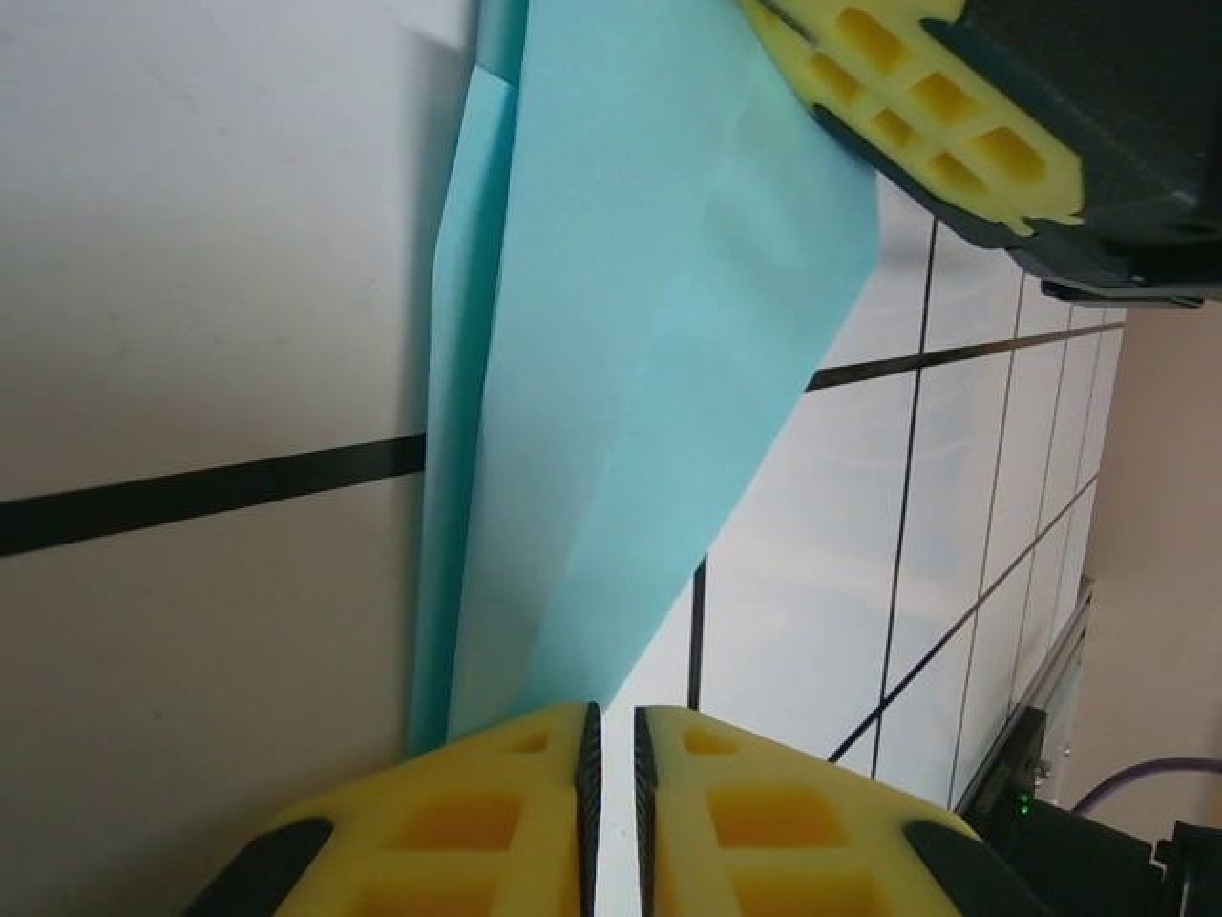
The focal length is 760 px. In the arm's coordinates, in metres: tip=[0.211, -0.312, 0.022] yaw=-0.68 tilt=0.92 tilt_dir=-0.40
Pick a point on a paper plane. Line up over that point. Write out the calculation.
Paper plane: at (631, 383)
Going straight down, the gripper lands at: (547, 705)
Gap right in the image ~ 0.016 m
Gap up in the image ~ 0.042 m
Image right, in the arm's axes = (cos(yaw), sin(yaw)) = (cos(-0.68), sin(-0.68)) = (0.778, -0.629)
Image up, in the arm's axes = (-sin(yaw), cos(yaw)) = (0.629, 0.778)
Move = gap right * image right + gap up * image up = 0.016 * (0.778, -0.629) + 0.042 * (0.629, 0.778) = (0.039, 0.023) m
Goal = tip + move = (0.211, -0.312) + (0.039, 0.023) = (0.250, -0.289) m
Length of the move = sqrt(0.039**2 + 0.023**2) = 0.045 m
Lined up already (within 0.02 m)? 0.045 >= 0.02, so no
